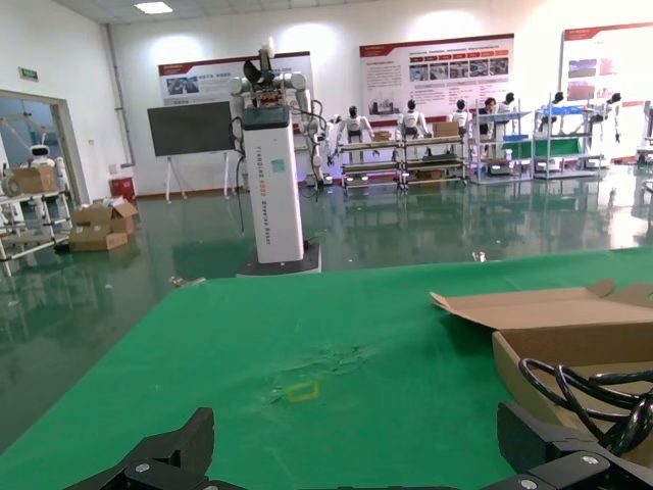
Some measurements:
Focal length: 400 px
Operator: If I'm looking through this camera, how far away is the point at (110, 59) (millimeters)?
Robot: 6565 mm.
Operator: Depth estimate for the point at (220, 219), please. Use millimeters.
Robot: 5125 mm.
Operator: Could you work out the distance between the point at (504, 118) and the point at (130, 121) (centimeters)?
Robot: 604.8 cm.
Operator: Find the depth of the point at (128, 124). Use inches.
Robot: 267.8 in.
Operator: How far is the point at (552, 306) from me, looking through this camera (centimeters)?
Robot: 62.7 cm.
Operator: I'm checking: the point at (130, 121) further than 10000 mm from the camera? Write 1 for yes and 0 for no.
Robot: 0
